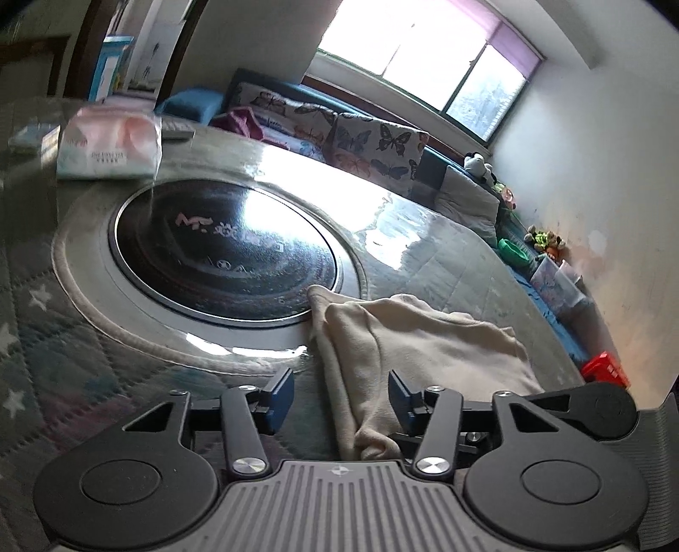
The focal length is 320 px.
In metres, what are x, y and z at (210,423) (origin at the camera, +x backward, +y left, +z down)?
(-0.089, 0.042, 0.040)

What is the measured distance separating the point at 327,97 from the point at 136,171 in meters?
1.907

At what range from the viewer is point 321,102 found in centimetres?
165.5

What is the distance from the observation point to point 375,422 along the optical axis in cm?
17.8

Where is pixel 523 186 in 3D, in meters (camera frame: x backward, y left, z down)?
(-2.457, -1.696, -1.048)

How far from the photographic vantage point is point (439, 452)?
0.218 ft

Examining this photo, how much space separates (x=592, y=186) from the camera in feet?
5.902

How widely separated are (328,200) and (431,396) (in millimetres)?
406

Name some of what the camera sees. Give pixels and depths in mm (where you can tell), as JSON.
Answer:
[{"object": "pink tissue pack", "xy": [110, 149], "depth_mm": 234}, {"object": "red crate", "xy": [605, 370], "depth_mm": 1314}, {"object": "round table", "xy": [64, 365]}, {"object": "black round hob", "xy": [221, 246], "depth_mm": 276}, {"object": "cream garment", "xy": [429, 340], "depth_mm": 273}]

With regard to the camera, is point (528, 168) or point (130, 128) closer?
point (130, 128)

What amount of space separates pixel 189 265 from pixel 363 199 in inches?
14.52

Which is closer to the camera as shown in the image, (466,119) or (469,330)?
(469,330)

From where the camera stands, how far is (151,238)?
23.9cm

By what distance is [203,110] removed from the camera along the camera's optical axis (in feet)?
3.334

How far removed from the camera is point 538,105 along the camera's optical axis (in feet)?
7.461

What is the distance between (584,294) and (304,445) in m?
2.438

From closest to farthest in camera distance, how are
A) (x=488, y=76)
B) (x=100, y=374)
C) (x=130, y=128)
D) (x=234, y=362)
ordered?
(x=100, y=374) < (x=234, y=362) < (x=130, y=128) < (x=488, y=76)

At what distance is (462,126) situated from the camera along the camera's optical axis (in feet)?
8.856
